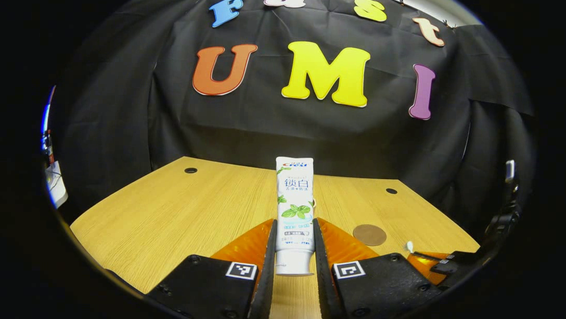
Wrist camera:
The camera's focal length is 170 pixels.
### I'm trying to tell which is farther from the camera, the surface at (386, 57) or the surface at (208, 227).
The surface at (386, 57).

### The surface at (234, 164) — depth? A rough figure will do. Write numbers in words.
Sixty-nine centimetres.

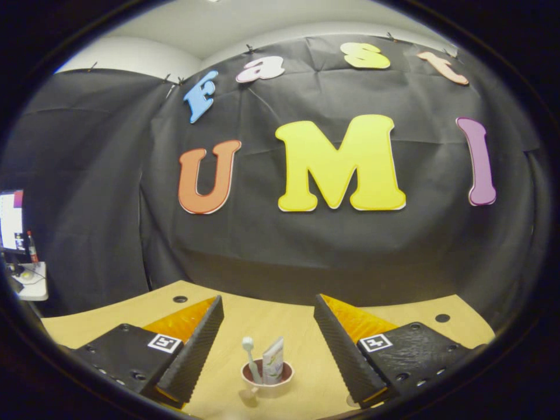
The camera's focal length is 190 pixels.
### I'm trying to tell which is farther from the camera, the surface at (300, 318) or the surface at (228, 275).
The surface at (228, 275).

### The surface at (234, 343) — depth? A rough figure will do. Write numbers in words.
Thirty-one centimetres.

